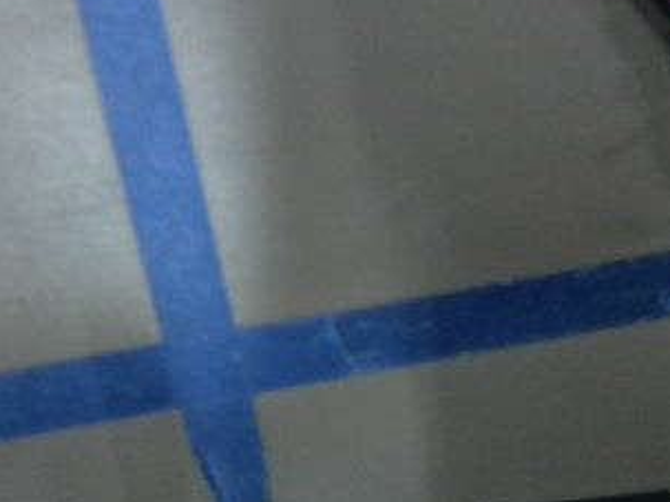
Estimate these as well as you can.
depth reading for the spot at [631, 34] (cm) = 13.5
depth reading for the spot at [401, 500] (cm) = 15.1
depth reading for the spot at [372, 184] (cm) = 13.9
depth reading for the spot at [368, 226] (cm) = 14.0
depth reading for the spot at [335, 127] (cm) = 13.7
depth reading for the spot at [186, 480] (cm) = 14.8
